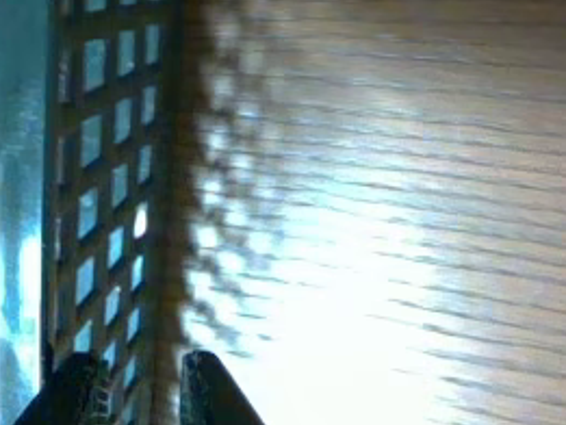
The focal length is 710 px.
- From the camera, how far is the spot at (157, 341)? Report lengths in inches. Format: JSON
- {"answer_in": 7}
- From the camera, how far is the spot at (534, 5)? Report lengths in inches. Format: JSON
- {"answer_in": 6}
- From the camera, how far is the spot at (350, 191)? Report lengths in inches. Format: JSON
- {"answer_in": 6}
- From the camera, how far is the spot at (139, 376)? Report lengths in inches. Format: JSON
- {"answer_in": 7}
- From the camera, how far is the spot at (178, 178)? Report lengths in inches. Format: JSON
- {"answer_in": 7}
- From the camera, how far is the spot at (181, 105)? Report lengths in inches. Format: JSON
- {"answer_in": 6}
